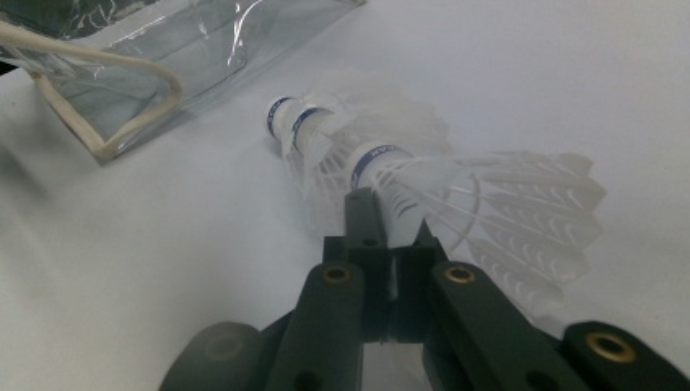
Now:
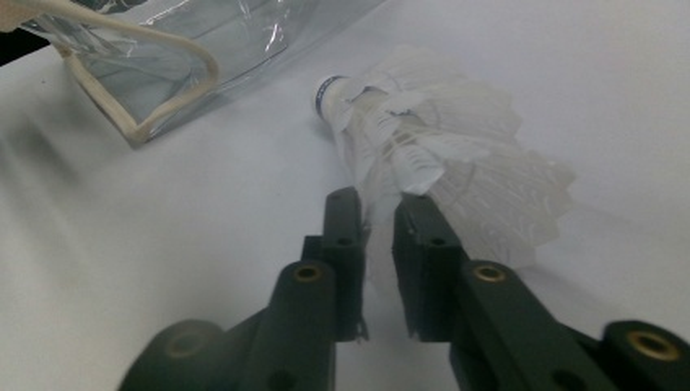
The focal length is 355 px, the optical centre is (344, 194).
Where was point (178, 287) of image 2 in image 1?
[140, 291]
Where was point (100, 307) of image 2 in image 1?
[67, 314]
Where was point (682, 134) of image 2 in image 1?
[586, 133]
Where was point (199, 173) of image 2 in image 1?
[163, 186]
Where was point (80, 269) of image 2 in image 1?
[48, 280]
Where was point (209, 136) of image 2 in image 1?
[173, 150]
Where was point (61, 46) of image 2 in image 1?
[30, 69]
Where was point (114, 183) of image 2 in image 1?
[82, 198]
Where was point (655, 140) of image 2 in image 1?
[564, 140]
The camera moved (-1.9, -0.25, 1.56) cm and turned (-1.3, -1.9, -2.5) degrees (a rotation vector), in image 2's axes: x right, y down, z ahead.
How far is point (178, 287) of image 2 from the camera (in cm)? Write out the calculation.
Same point in image 1: (140, 291)
Lens distortion: small
Without the rotation = (140, 291) rotated by (1.3, 1.9, 2.5) degrees = (153, 272)
Parallax in x = 153 - 178 = -25 px
Pixels from centre = 153 - 344 = -191 px
Depth = (focal length · move right - pixels from centre · move ahead) / parallax = (355 · (-1.9) - (-191) · 1.56) / (-25) = (-674.5 - (-297.96)) / (-25) = -376.54 / (-25) = 15.1 cm
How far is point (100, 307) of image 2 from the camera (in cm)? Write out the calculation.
Same point in image 1: (67, 314)
Lens distortion: small
Without the rotation = (67, 314) rotated by (1.3, 1.9, 2.5) degrees = (83, 291)
Parallax in x = 83 - 100 = -17 px
Pixels from centre = 83 - 344 = -261 px
Depth = (focal length · move right - pixels from centre · move ahead) / parallax = (355 · (-1.9) - (-261) · 1.56) / (-17) = (-674.5 - (-407.16)) / (-17) = -267.34 / (-17) = 15.7 cm
